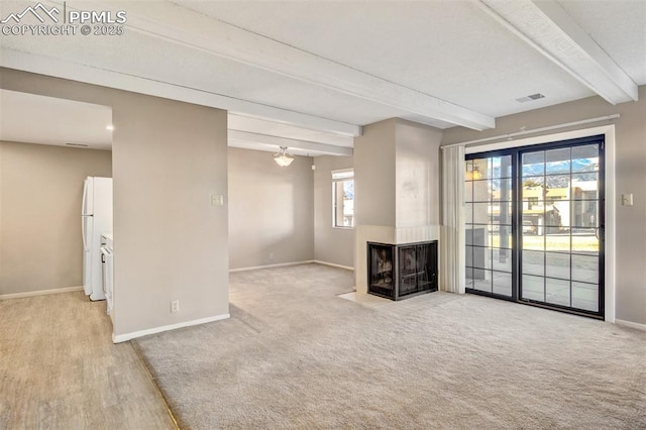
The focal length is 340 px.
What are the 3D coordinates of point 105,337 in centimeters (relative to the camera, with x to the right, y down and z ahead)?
(-226, 128, 355)

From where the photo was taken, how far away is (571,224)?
4.37 metres

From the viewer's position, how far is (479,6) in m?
2.03

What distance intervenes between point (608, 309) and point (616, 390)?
192 cm

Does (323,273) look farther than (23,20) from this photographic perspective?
Yes

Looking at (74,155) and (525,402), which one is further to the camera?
(74,155)

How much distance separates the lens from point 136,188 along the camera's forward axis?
3.51 metres

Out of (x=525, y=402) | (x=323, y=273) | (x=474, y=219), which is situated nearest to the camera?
(x=525, y=402)

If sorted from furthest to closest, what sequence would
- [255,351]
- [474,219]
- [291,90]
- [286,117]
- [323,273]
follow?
[323,273] > [474,219] > [286,117] > [291,90] > [255,351]

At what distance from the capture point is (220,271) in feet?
13.4

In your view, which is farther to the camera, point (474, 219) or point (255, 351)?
point (474, 219)

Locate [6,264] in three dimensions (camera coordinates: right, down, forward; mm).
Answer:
(-4652, 735, 5020)

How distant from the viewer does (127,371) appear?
2822 millimetres

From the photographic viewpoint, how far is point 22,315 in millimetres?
4234

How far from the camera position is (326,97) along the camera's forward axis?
13.1ft

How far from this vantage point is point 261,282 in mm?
6145

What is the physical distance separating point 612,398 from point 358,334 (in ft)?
6.67

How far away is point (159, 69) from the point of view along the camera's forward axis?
3.12 meters

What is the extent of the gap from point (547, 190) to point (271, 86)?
3835 mm

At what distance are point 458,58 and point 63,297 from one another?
608 cm

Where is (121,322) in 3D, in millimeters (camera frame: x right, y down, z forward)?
(-2030, 1083, 3441)

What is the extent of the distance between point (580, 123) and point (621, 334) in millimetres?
2418

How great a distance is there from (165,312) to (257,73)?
2682 millimetres
